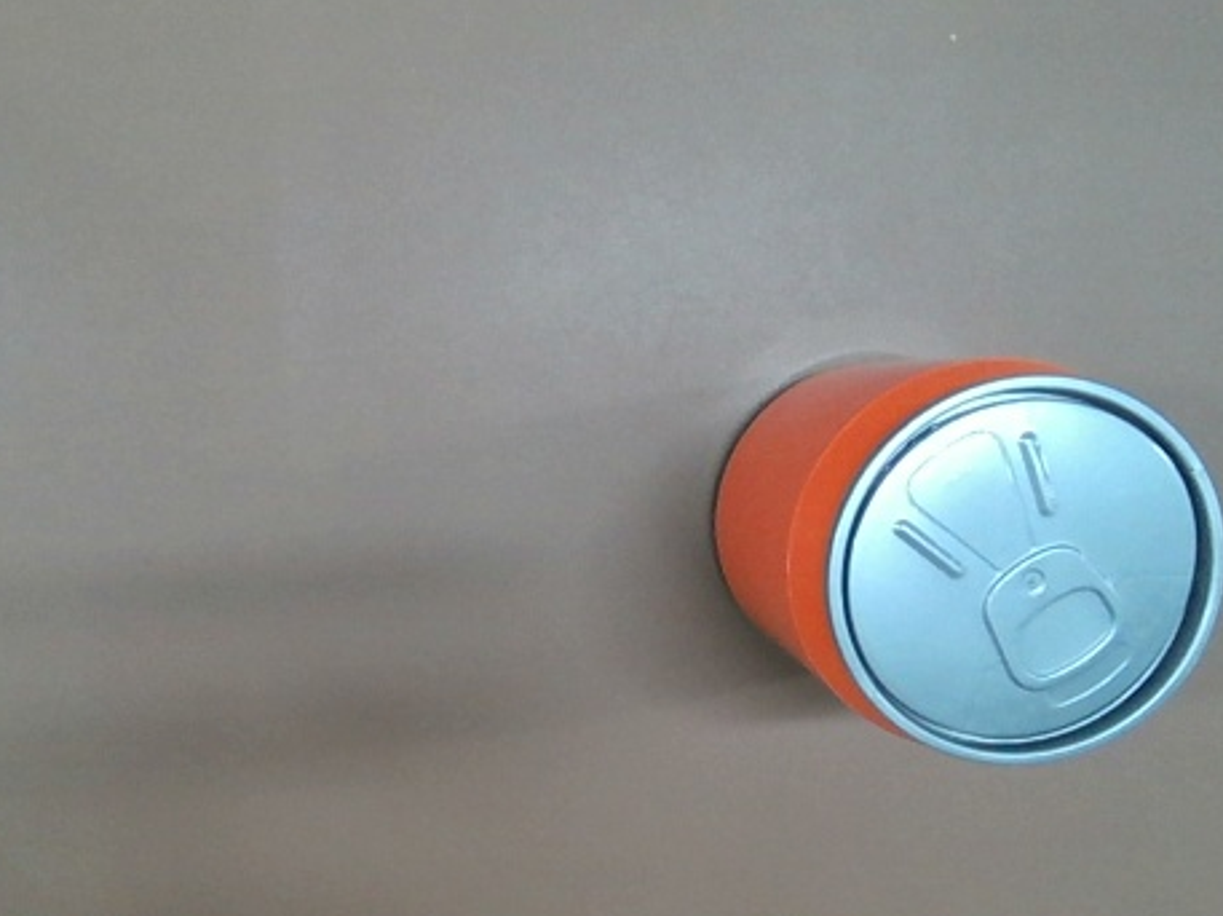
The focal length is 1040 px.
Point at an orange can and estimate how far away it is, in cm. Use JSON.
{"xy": [980, 545], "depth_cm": 42.8}
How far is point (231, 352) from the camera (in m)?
0.622
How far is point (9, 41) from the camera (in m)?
0.591
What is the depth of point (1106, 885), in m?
0.667
